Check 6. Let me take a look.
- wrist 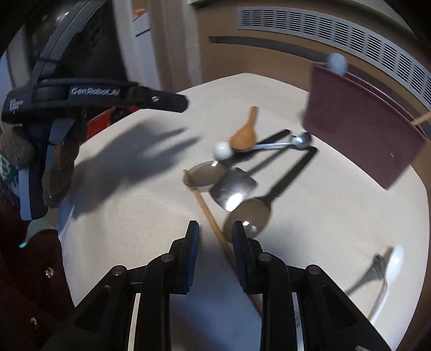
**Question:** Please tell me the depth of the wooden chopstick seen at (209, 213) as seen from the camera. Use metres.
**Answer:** 0.150 meters.

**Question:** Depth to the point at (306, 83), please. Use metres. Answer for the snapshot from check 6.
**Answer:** 0.303 meters.

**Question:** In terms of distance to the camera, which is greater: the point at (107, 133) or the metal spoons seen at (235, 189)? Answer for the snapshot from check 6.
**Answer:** The point at (107, 133).

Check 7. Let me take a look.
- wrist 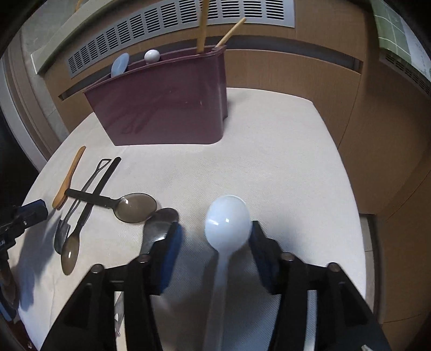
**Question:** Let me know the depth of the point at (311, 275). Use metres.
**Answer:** 0.065 meters.

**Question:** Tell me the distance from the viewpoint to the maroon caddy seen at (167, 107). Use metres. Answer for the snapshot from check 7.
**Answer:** 0.157 meters.

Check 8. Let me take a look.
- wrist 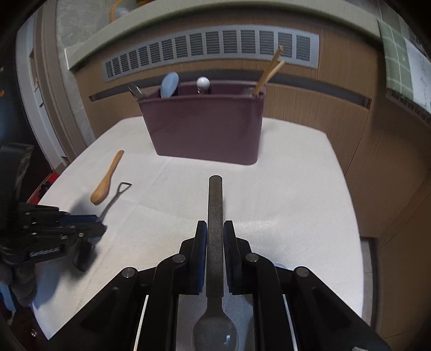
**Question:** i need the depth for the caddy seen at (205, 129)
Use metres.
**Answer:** 0.216 meters.

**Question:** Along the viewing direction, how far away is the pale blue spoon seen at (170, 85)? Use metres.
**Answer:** 0.242 meters.

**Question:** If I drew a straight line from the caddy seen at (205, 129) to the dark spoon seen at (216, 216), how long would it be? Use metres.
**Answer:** 0.133 meters.

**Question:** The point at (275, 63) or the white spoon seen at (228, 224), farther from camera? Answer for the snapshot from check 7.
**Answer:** The point at (275, 63).

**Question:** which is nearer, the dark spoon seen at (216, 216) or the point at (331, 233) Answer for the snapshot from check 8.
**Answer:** The dark spoon seen at (216, 216).

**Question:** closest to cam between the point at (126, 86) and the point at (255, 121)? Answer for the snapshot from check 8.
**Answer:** The point at (255, 121).

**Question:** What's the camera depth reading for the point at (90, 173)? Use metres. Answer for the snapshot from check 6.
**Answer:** 0.198 meters.

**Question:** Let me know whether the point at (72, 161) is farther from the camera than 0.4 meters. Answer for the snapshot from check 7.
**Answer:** No.

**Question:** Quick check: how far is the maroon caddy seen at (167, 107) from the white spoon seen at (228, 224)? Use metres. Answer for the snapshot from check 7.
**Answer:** 0.132 meters.

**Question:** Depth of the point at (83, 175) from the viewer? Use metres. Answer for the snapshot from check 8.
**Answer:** 0.268 meters.

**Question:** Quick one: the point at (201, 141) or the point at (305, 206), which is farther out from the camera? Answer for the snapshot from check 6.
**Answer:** The point at (201, 141).

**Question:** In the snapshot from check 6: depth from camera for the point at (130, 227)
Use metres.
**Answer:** 0.145 meters.

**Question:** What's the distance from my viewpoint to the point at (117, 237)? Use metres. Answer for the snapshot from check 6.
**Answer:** 0.138 meters.

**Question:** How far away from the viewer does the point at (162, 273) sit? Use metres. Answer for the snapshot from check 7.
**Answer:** 0.070 meters.

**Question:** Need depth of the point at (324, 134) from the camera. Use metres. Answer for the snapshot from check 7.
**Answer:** 0.186 meters.

